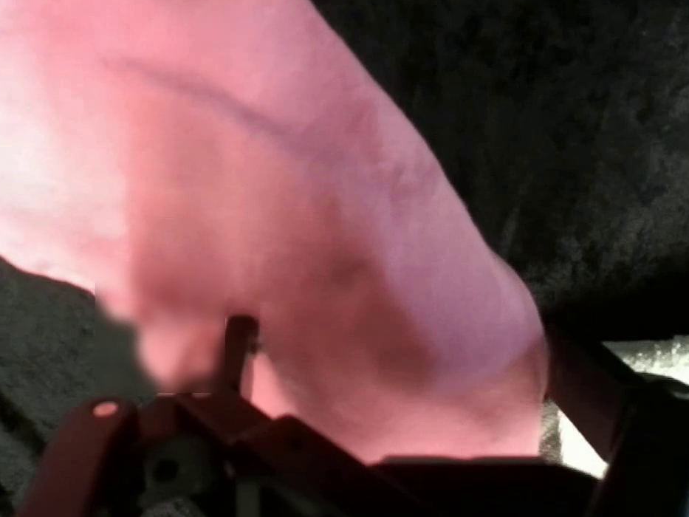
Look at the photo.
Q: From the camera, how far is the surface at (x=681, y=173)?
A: The surface at (x=681, y=173) sits about 19.6 centimetres away.
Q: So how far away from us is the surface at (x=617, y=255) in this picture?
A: Looks like 21.1 centimetres.
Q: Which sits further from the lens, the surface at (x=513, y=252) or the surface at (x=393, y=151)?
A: I'd go with the surface at (x=513, y=252).
